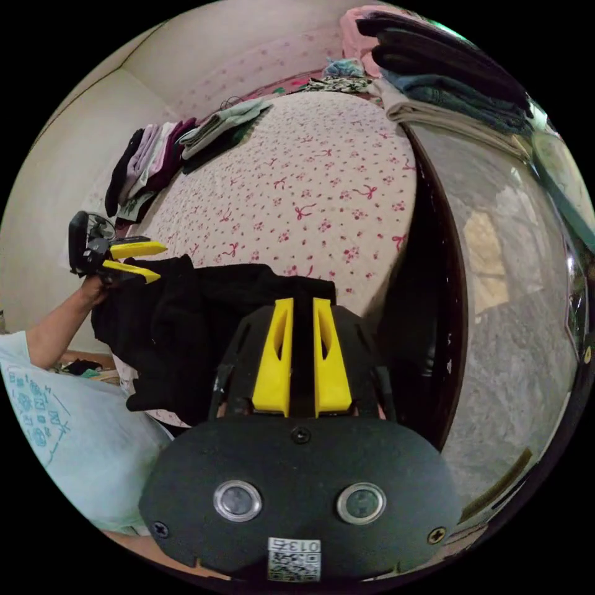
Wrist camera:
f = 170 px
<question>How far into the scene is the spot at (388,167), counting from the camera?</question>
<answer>About 0.209 metres.</answer>
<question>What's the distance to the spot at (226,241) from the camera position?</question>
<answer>It's roughly 0.287 metres from the lens.</answer>
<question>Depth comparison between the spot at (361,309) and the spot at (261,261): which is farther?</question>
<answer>That's the spot at (261,261).</answer>
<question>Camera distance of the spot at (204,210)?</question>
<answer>Depth: 0.348 metres.</answer>
